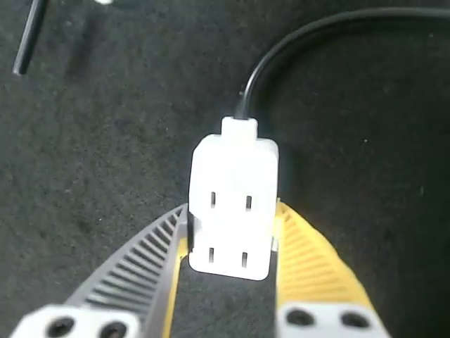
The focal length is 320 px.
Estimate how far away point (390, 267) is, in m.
0.129
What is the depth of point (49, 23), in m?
0.115
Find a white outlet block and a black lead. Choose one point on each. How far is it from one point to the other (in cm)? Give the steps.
White outlet block: at (235, 191), depth: about 10.7 cm
Black lead: at (273, 51), depth: about 10.9 cm
Offset in the image plane: about 4.9 cm
Depth offset = 10.9 - 10.7 = 0.2 cm
Straight-line distance = sqrt(offset in the image plane^2 + depth offset^2) = sqrt(4.9^2 + 0.2^2) = 4.9 cm
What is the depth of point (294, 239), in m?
0.102
